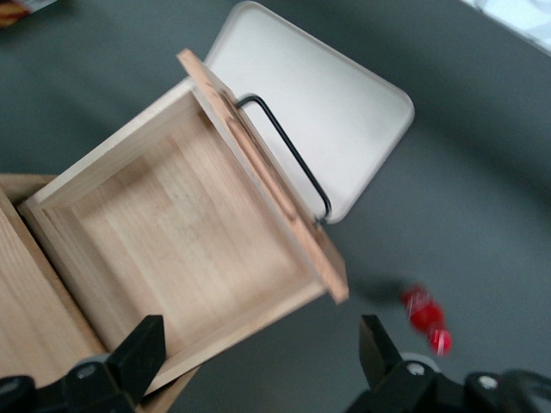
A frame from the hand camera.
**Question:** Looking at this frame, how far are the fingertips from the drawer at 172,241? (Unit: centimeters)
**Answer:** 29.5 centimeters.

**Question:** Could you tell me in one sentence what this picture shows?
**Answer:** An empty, pulled-out wooden drawer with a dark handle extends over a white tray on a dark grey-green surface, with a small red object nearby and black gripper fingers at the bottom edge.

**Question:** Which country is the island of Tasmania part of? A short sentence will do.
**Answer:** Tasmania is part of Australia.

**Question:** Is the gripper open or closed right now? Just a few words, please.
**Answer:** It is open.

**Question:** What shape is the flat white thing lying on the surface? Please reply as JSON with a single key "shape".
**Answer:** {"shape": "rectangle with rounded corners"}

